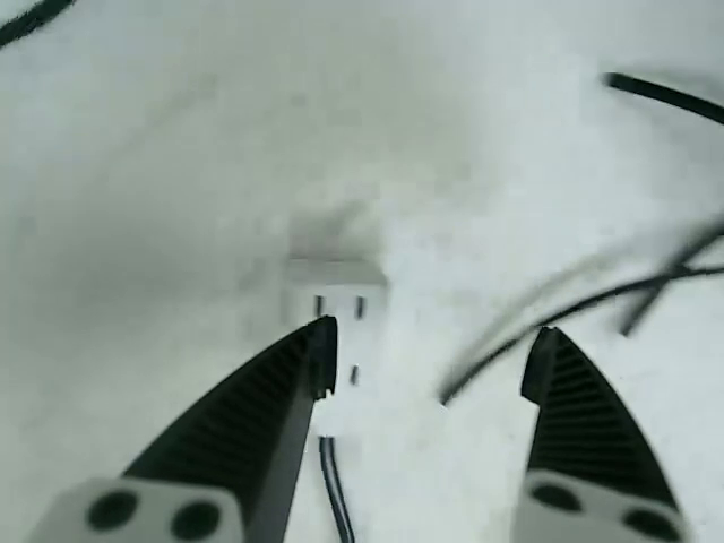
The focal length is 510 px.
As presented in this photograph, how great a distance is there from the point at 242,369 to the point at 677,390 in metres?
0.16

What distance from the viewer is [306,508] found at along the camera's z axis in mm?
185

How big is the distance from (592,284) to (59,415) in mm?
187

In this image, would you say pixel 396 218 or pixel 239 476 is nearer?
pixel 239 476

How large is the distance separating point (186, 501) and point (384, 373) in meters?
0.11

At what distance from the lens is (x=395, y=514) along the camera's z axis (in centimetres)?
18.7

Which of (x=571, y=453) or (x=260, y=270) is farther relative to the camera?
(x=260, y=270)

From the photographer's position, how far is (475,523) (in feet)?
0.62

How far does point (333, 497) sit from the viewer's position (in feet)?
0.60

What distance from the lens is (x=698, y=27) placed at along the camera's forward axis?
169 mm

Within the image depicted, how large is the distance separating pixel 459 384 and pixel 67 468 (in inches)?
5.46

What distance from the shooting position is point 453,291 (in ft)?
0.58

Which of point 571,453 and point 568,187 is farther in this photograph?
point 568,187

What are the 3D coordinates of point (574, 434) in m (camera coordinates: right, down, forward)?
(0.038, 0.030, 0.090)

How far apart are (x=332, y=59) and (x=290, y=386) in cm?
10.7

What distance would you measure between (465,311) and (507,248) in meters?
0.03

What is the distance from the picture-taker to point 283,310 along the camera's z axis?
17.3 cm

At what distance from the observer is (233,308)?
172mm

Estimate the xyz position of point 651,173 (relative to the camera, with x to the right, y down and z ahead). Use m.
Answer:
(0.100, -0.031, 0.175)

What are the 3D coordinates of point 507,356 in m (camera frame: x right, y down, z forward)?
(0.053, 0.032, 0.181)

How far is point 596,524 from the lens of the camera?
0.234 feet
